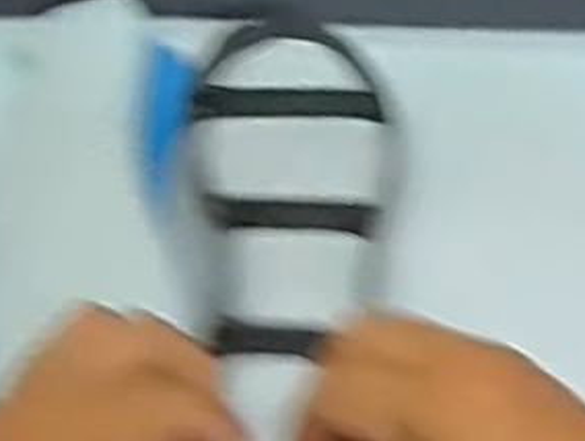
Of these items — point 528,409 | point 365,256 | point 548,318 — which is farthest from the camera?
point 548,318

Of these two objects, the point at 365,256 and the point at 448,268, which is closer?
the point at 365,256

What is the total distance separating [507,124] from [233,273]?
0.478 ft

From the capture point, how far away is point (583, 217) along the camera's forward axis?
0.528 metres

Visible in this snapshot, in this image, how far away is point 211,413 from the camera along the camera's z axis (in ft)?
1.284

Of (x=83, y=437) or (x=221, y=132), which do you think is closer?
(x=83, y=437)

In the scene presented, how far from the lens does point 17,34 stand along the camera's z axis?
0.589m

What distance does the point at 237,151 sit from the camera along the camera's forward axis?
0.527 meters

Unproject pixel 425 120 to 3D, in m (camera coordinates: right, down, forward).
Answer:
(0.060, -0.045, 0.533)

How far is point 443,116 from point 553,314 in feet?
0.334

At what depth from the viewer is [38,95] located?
1.872 feet

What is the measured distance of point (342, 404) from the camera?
1.228ft

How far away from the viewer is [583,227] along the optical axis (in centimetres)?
52.8

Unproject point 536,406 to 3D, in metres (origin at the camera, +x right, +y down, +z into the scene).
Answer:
(0.071, 0.055, 0.346)

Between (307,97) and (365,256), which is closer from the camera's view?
(365,256)

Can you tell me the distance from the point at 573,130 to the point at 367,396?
8.51 inches

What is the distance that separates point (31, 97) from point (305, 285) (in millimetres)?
183

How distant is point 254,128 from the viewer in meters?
0.540

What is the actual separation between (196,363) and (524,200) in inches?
7.84

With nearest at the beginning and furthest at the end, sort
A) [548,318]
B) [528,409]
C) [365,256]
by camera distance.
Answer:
[528,409] < [365,256] < [548,318]

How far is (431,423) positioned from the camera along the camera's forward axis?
1.151 feet

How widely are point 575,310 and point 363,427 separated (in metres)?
0.194

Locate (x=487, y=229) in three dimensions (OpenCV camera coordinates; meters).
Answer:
(0.088, 0.004, 0.532)
